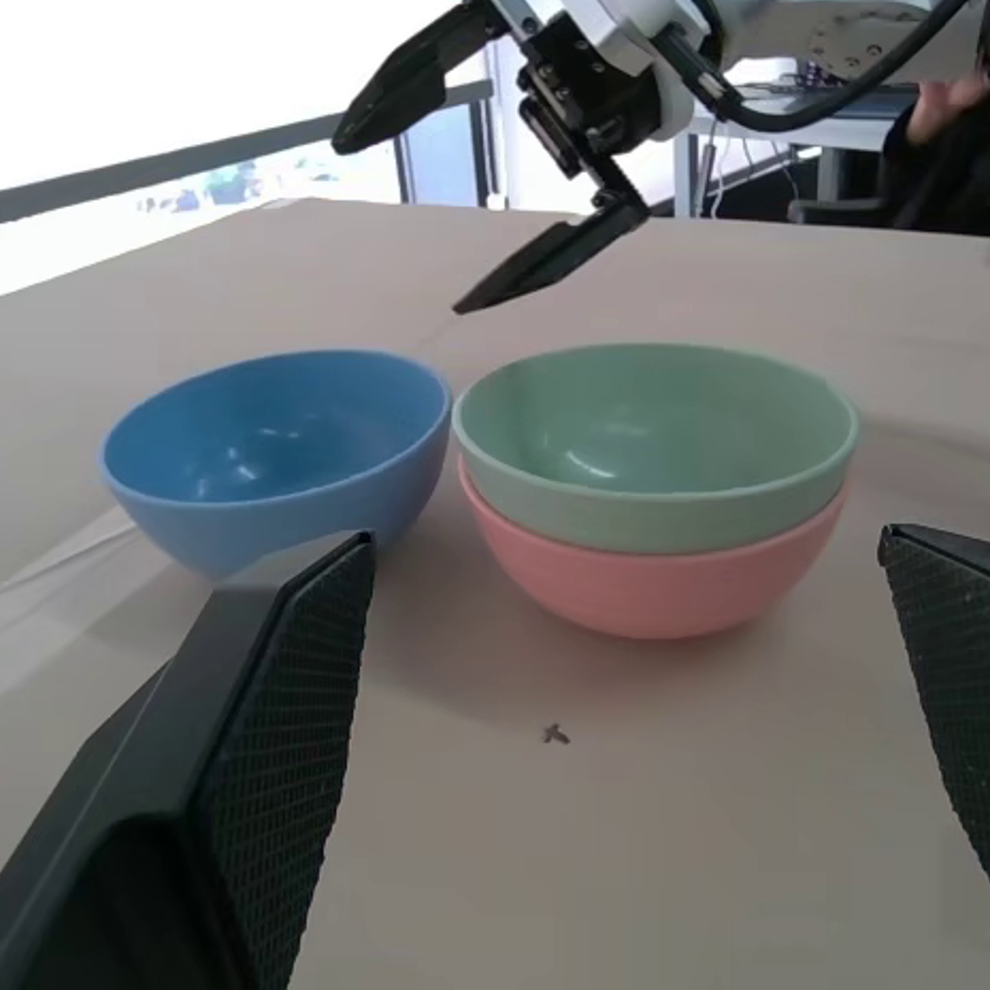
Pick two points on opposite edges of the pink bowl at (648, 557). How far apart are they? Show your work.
Real size ≈ 10.5 cm
Endpoints: (486, 544), (806, 570)
Apparent size = √((806 - 486)² + (570 - 544)²) = 321 px
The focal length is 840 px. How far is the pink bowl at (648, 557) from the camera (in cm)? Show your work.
Distance = focal length · real size / apparent size = 840 · 10.5 / 321 = 27.5 cm
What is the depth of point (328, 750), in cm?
8.4
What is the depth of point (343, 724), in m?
0.091
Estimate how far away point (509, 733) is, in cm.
26.0
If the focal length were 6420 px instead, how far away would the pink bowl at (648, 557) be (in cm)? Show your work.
Distance = focal length · real size / apparent size = 6420 · 10.5 / 321 = 210.0 cm
